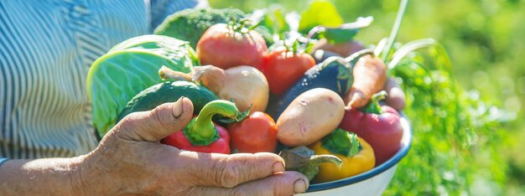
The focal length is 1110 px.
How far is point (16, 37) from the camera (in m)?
1.10
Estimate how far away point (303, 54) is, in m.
1.05
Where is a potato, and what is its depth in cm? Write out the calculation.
Pixel: (310, 117)
Opposite edges: (278, 138), (340, 97)
Apparent span = √((340 − 278)² + (138 − 97)²) = 74 px
True span ≈ 6.5 cm
Depth = focal length × true span / apparent span = 1110 × 6.5 / 74 = 97.5 cm
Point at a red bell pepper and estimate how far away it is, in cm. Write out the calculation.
Pixel: (206, 130)
Opposite edges: (175, 147), (246, 112)
Apparent span = √((246 − 175)² + (147 − 112)²) = 79 px
True span ≈ 6.7 cm
Depth = focal length × true span / apparent span = 1110 × 6.7 / 79 = 94.1 cm
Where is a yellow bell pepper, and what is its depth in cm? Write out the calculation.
Pixel: (349, 160)
Opposite edges: (319, 166), (373, 151)
Apparent span = √((373 − 319)² + (166 − 151)²) = 56 px
True span ≈ 5.1 cm
Depth = focal length × true span / apparent span = 1110 × 5.1 / 56 = 101.1 cm
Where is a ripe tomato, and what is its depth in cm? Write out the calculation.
Pixel: (231, 48)
Opposite edges: (197, 44), (266, 51)
Apparent span = √((266 − 197)² + (51 − 44)²) = 69 px
True span ≈ 6.4 cm
Depth = focal length × true span / apparent span = 1110 × 6.4 / 69 = 103.0 cm
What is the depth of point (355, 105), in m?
1.03
